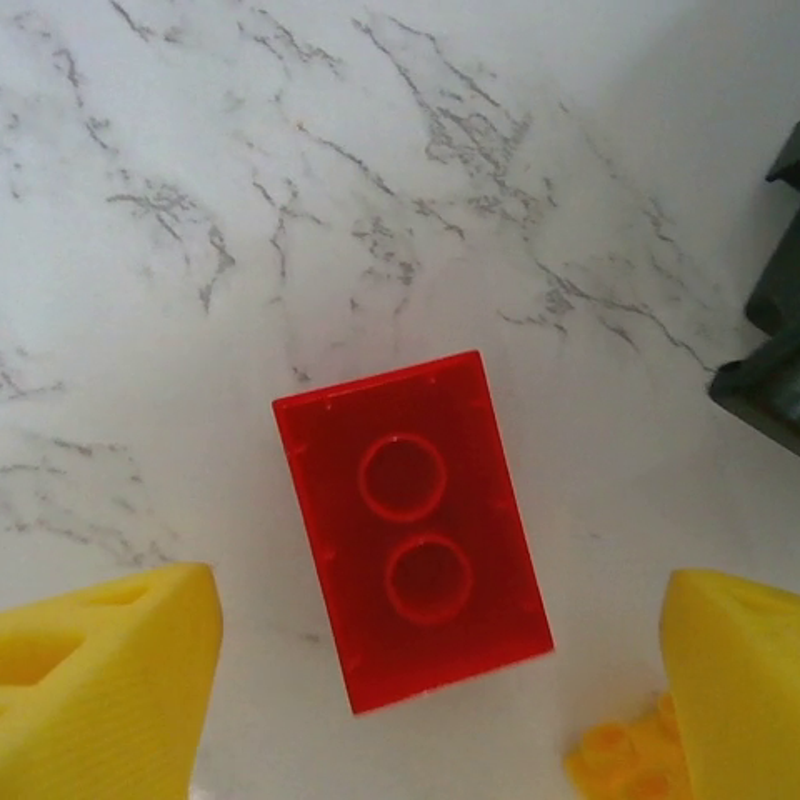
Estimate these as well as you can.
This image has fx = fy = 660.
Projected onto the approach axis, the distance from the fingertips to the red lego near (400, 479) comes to 10 millimeters.
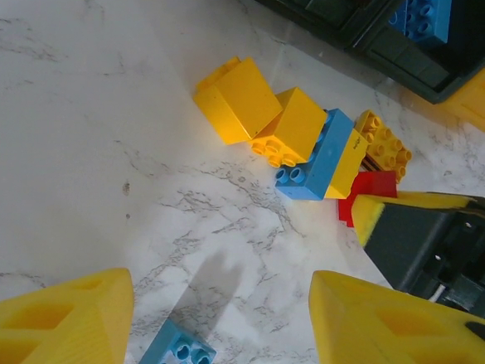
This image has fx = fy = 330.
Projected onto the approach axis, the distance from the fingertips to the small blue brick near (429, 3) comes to 257 millimeters.
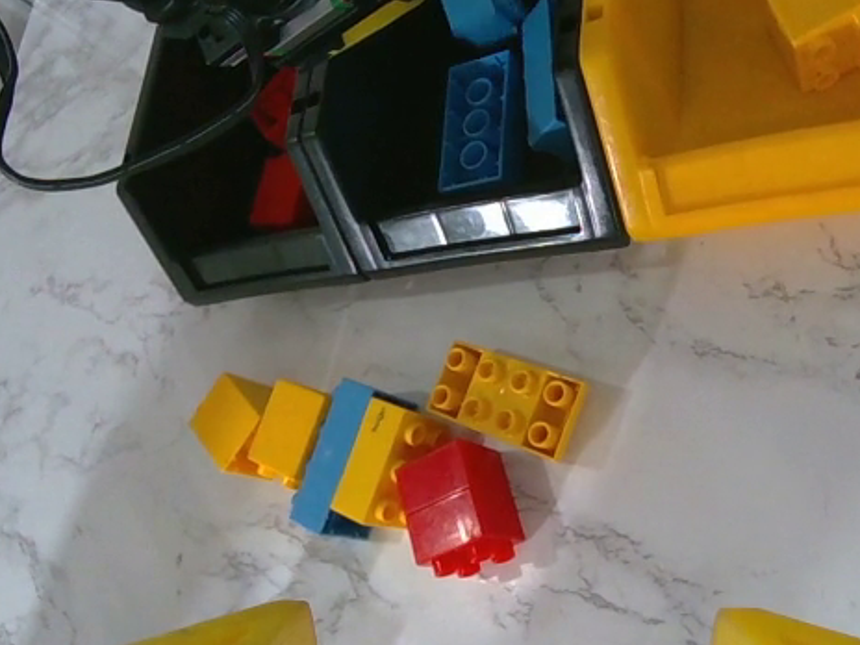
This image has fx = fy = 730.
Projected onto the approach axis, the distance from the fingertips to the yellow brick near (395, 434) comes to 179 millimeters.
